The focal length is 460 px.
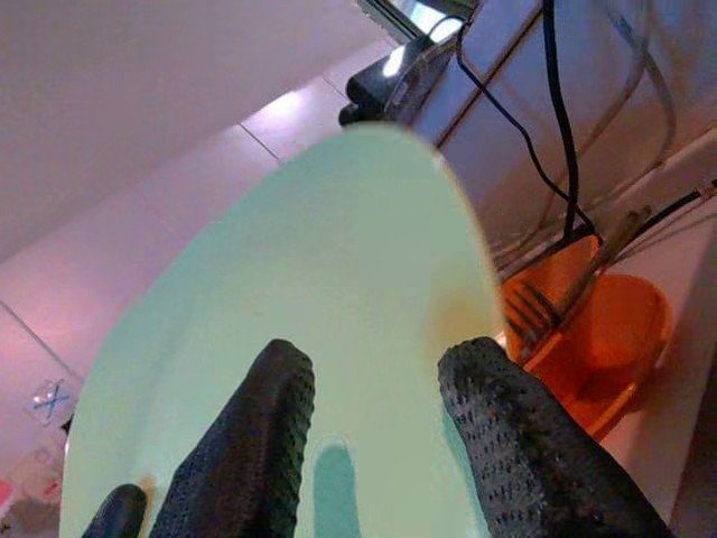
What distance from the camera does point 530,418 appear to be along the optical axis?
0.071 metres

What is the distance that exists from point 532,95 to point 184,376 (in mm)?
352

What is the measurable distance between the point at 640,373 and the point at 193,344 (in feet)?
0.752

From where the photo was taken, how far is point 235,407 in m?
0.076

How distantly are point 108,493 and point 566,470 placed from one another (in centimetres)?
21.6

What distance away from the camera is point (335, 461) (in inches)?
5.27

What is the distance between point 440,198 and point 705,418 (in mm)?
165

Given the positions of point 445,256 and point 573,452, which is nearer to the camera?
point 573,452

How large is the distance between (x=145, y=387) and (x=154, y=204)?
26.86 inches

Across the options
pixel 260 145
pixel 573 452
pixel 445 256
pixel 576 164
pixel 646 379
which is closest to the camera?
pixel 573 452

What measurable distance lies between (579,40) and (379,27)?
901mm

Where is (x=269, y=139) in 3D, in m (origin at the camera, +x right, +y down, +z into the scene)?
(-0.180, -0.252, 0.927)

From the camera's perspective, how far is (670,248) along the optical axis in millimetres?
299

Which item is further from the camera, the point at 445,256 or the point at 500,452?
the point at 445,256

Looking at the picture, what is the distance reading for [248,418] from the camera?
72 mm

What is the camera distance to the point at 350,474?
0.129m

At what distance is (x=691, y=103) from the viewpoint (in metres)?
0.337

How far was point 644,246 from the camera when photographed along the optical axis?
32.6cm

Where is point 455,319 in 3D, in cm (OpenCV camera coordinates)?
(2.5, 1.5, 11.5)

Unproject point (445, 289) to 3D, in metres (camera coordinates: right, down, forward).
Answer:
(0.024, 0.007, 0.121)

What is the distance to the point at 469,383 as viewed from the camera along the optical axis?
3.40 inches

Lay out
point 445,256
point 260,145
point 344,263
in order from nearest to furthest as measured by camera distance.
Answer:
point 445,256 → point 344,263 → point 260,145
